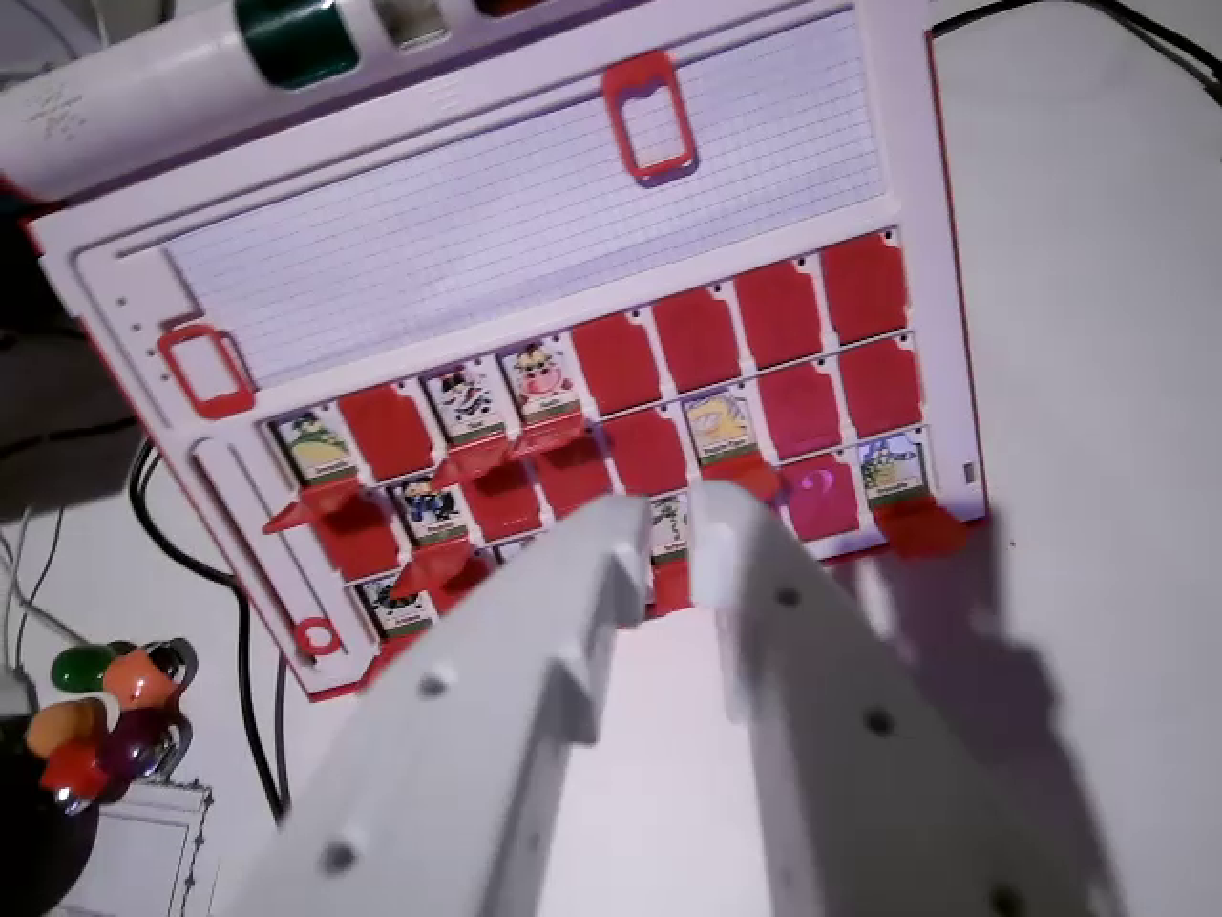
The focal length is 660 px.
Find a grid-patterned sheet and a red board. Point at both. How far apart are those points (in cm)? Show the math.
Grid-patterned sheet: at (493, 224), depth: about 23.1 cm
Red board: at (778, 300), depth: about 24.1 cm
Offset in the image plane: about 10.5 cm
Depth offset = 24.1 - 23.1 = 1.0 cm
Total distance = sqrt(offset in the image plane^2 + depth offset^2) = sqrt(10.5^2 + 1.0^2) = 10.5 cm
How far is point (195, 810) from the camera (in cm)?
29.9
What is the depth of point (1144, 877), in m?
0.228
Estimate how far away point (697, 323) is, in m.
0.244
